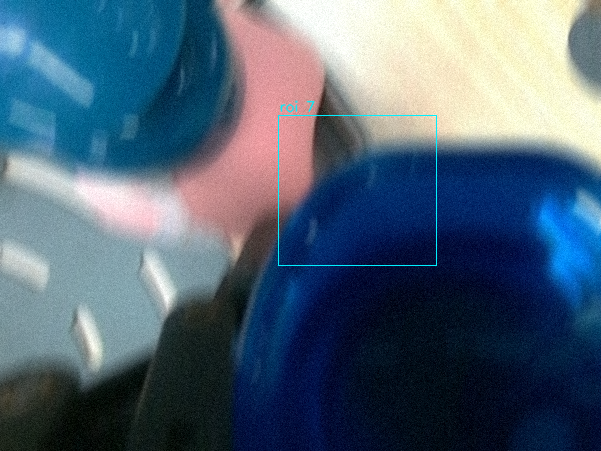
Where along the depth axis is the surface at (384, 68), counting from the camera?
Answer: Approximately 19.1 cm.
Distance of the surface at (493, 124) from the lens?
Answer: Approximately 19.1 cm.
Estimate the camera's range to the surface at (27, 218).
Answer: Approximately 19.4 cm.
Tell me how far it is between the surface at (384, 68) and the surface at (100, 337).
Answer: Approximately 18.3 cm.
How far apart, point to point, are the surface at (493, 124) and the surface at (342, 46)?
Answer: Approximately 8.1 cm.
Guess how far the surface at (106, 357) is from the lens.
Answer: Approximately 19.6 cm.
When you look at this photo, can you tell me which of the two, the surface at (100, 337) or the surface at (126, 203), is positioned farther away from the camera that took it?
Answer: The surface at (100, 337).
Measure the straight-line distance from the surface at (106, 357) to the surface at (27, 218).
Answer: Approximately 7.3 cm.
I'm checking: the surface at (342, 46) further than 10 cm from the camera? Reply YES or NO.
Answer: YES.
